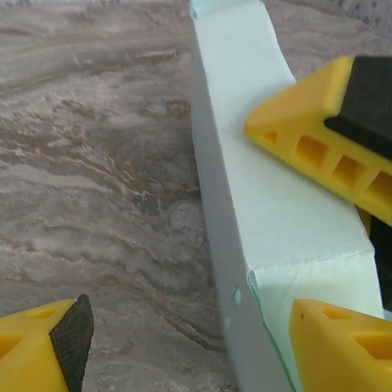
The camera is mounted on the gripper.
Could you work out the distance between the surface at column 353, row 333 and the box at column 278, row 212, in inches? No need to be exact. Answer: 2 inches
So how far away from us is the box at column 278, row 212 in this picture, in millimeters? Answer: Roughly 111 millimeters from the viewpoint.
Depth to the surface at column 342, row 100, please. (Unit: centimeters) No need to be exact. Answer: Estimated at 9 centimeters.
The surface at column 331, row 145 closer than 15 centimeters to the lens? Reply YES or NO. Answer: YES
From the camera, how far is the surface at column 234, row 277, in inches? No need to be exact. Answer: The camera is 5 inches from the surface at column 234, row 277.
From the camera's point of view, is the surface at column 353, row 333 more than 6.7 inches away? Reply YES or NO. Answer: NO
